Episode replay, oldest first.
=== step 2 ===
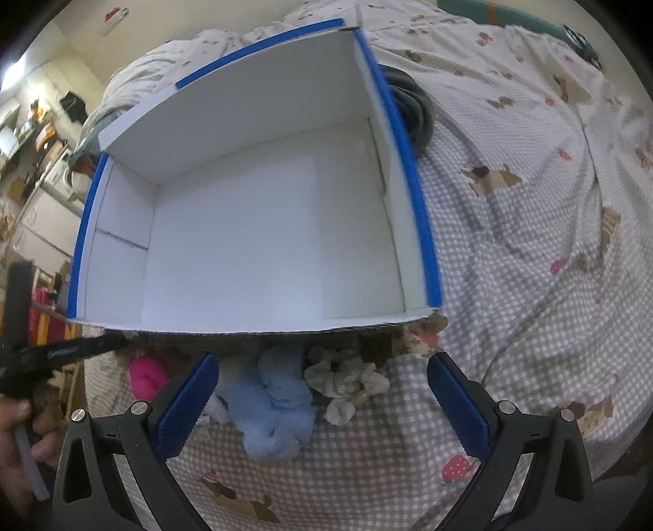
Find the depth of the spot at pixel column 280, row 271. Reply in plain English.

The spot at pixel column 280, row 271 sits about 23.4 cm away.

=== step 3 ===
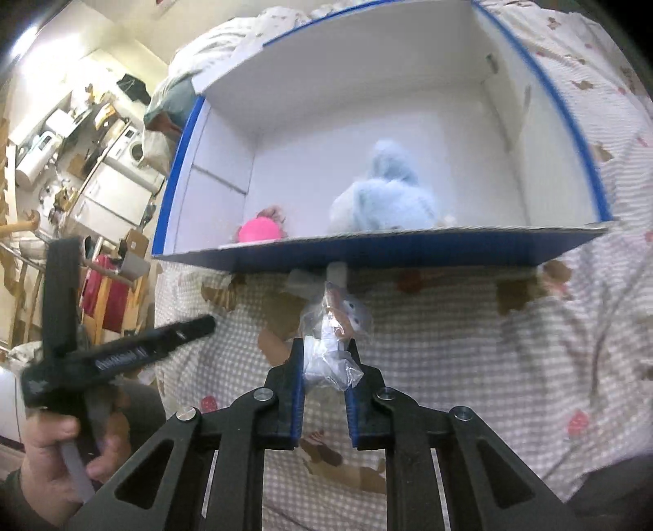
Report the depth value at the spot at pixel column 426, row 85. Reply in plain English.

Approximately 20.9 cm.

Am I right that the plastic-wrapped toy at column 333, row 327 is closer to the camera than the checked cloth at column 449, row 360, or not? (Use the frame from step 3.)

Yep

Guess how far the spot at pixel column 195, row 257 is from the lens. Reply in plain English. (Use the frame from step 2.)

About 26.6 cm from the camera.

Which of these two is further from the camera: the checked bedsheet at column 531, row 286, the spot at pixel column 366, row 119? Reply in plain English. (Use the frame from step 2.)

the spot at pixel column 366, row 119

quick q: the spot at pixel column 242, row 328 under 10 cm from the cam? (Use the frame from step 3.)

Nope

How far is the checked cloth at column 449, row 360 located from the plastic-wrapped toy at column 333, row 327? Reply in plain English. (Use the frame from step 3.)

10.1 cm

